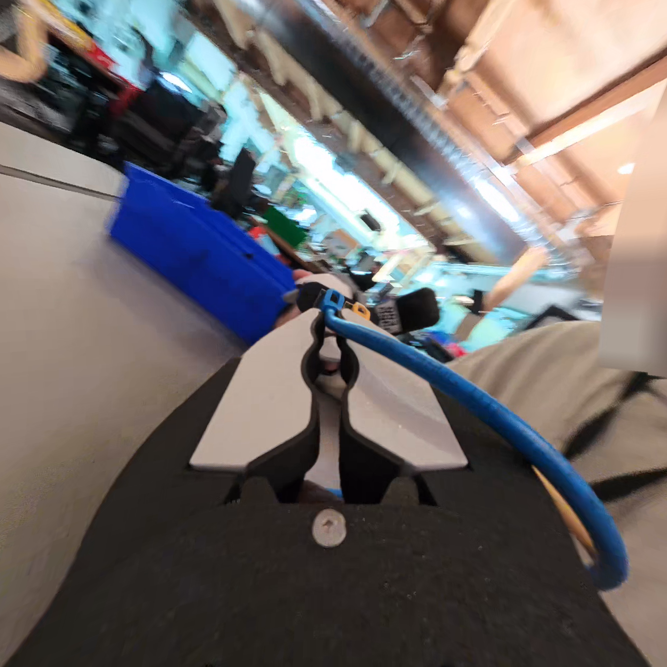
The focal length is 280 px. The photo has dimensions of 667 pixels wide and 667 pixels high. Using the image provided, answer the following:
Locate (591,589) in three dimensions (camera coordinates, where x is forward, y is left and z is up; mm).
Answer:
(45, -42, -41)

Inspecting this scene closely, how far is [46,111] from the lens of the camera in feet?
9.822

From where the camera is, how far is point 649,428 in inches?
11.87

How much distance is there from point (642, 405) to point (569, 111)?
406.0 cm

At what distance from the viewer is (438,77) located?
3440 millimetres

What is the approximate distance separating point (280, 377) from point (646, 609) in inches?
13.66

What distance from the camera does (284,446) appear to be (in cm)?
6.6

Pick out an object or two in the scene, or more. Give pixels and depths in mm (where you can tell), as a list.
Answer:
- switch (308, 296)
- blue plug (330, 300): 147 mm
- yellow plug (360, 309)
- blue bin (195, 249): 387 mm
- blue cord (469, 393)
- grey table (54, 324): 222 mm

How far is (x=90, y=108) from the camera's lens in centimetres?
235.8

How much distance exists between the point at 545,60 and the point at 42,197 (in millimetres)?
4063

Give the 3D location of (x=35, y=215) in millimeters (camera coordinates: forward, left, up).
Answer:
(318, 338, 134)

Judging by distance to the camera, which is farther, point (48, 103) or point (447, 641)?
point (48, 103)

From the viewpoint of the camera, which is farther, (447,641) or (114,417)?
(114,417)

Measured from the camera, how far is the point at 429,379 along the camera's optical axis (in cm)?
7.5

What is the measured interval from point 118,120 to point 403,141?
3202 mm

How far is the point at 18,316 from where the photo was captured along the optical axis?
0.207 meters

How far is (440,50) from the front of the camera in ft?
10.369

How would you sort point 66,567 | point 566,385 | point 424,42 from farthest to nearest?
point 424,42, point 566,385, point 66,567
